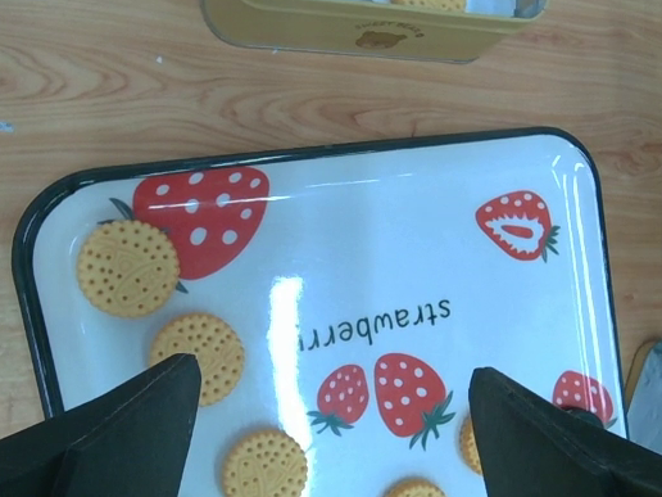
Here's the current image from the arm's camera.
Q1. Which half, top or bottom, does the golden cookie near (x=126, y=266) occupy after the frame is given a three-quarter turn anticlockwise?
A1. top

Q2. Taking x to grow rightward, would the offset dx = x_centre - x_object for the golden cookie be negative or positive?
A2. positive

